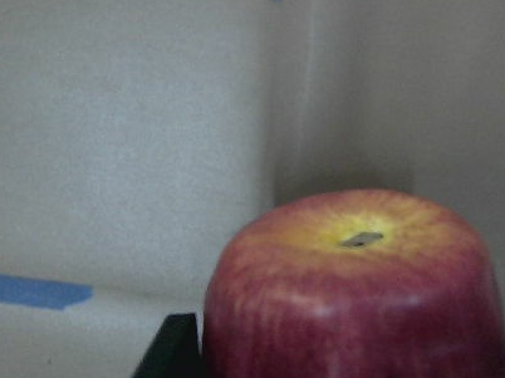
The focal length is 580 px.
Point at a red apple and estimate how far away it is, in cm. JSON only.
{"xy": [353, 304], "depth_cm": 11.8}
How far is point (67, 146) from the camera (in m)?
0.175
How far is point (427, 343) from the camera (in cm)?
11.8
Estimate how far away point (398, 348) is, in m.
0.116
